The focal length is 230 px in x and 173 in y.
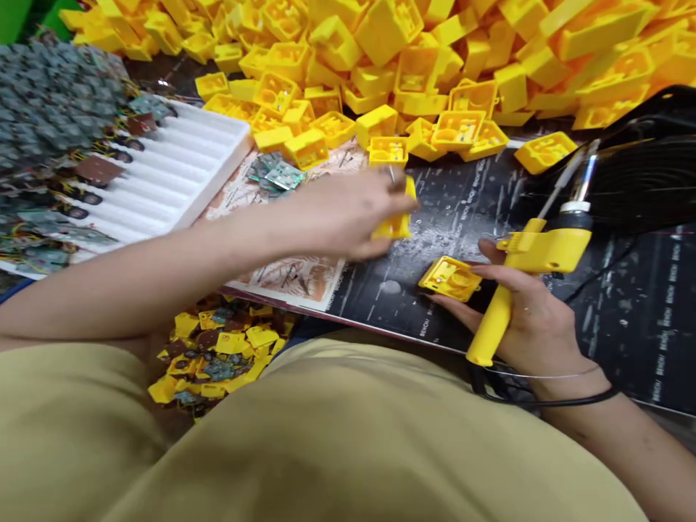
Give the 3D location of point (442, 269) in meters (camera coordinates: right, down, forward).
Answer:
(0.092, 0.011, 0.229)

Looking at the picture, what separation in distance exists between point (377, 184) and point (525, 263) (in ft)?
0.416

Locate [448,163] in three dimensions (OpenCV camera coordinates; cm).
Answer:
(12.2, -15.7, 28.5)

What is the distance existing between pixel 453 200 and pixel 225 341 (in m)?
0.468

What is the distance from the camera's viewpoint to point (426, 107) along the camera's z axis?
25.1cm

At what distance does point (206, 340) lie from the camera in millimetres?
419

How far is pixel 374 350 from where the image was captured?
0.292m

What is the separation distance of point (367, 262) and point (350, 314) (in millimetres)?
77

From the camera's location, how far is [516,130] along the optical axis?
28.9 centimetres

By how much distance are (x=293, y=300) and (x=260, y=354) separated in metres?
0.283

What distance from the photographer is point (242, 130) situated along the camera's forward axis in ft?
0.939

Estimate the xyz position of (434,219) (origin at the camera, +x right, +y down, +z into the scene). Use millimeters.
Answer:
(99, -63, 268)

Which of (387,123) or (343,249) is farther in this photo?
(387,123)

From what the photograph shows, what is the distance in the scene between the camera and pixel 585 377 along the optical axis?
0.607 ft

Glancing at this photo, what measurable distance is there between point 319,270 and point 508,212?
0.751ft

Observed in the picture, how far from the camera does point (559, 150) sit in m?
0.259

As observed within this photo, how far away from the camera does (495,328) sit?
181mm

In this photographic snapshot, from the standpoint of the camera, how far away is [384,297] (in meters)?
0.248

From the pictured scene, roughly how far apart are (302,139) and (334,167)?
2.17 inches
